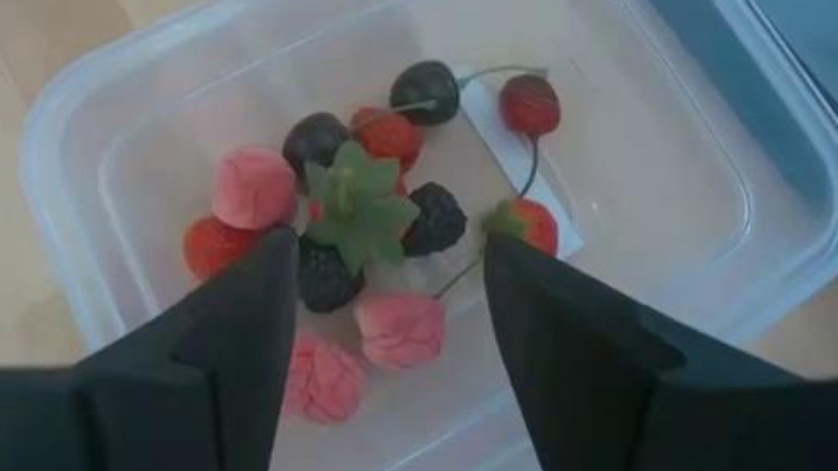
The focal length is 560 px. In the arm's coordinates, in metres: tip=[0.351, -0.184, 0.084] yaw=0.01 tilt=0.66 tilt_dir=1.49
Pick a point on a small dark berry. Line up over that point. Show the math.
Small dark berry: pixel (331, 286)
Going straight down, the gripper lands at: (363, 297)
Gap right in the picture: about -0.010 m
Gap up in the picture: about 0.003 m
Picture right, in the arm's axes = (cos(yaw), sin(yaw)) = (cos(0.01), sin(0.01)) = (1.000, 0.010)
Picture up, in the arm's axes = (-sin(yaw), cos(yaw)) = (-0.010, 1.000)
Move = gap right * picture right + gap up * picture up = -0.010 * (1.000, 0.010) + 0.003 * (-0.010, 1.000) = (-0.010, 0.003) m
Goal = tip + move = (0.351, -0.184) + (-0.010, 0.003) = (0.341, -0.181) m
Length of the move = sqrt((-0.010)^2 + 0.003^2) = 0.010 m
Lined up before moving (within 0.02 m)? 0.010 < 0.02, so yes
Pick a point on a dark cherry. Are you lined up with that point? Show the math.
Dark cherry: pixel (425, 83)
Going straight down, the gripper lands at: (363, 297)
Gap right in the picture: about 0.022 m
Gap up in the picture: about 0.073 m
Picture right, in the arm's axes = (cos(yaw), sin(yaw)) = (cos(0.01), sin(0.01)) = (1.000, 0.010)
Picture up, in the arm's axes = (-sin(yaw), cos(yaw)) = (-0.010, 1.000)
Move = gap right * picture right + gap up * picture up = 0.022 * (1.000, 0.010) + 0.073 * (-0.010, 1.000) = (0.021, 0.073) m
Goal = tip + move = (0.351, -0.184) + (0.021, 0.073) = (0.372, -0.111) m
Length of the move = sqrt(0.021^2 + 0.073^2) = 0.076 m
Lined up (within 0.02 m)? 0.076 >= 0.02, so no
